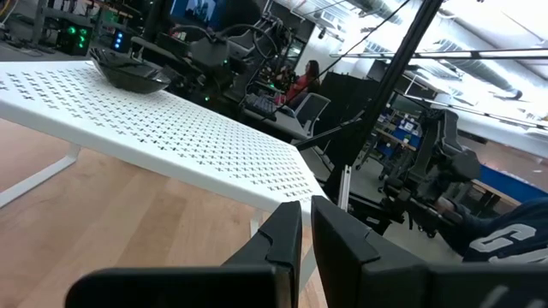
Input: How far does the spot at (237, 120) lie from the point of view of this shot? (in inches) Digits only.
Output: 28.4
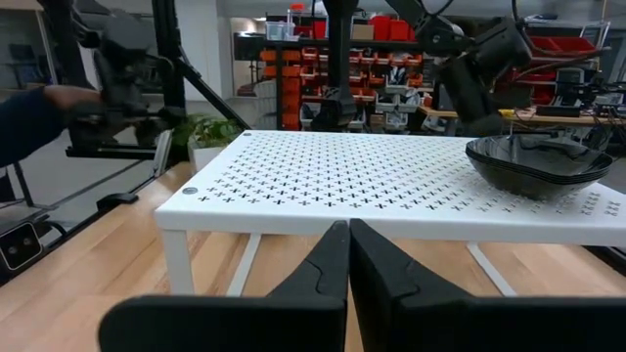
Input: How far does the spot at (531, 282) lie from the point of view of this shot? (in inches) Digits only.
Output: 14.9
